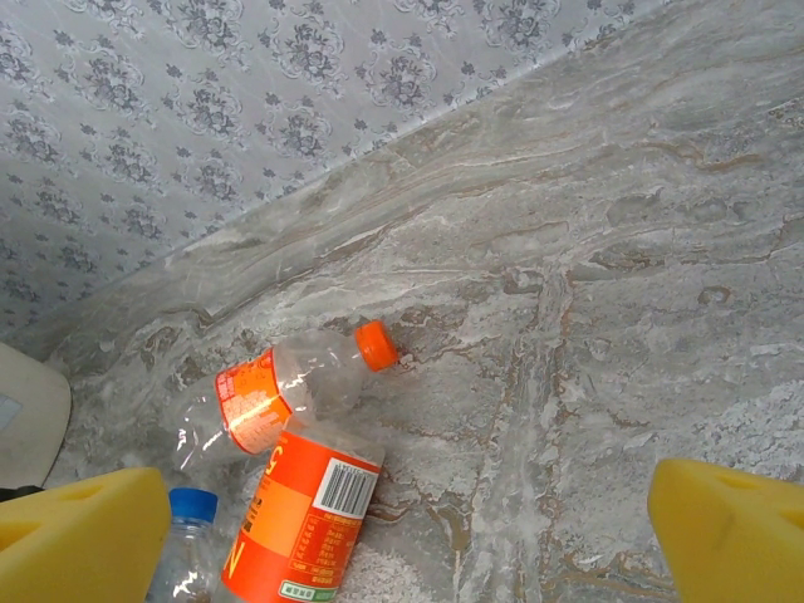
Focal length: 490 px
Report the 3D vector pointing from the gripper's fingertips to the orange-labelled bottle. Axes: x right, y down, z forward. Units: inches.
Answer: (-1.9, 2.8, 5.4)
